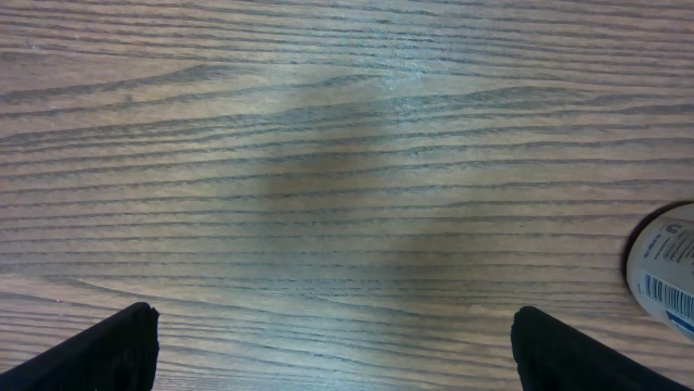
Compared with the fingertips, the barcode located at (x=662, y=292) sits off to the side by 147 millimeters to the right.
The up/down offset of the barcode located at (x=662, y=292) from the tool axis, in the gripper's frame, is 38 millimeters down.
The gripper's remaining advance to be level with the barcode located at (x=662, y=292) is 57 millimeters.
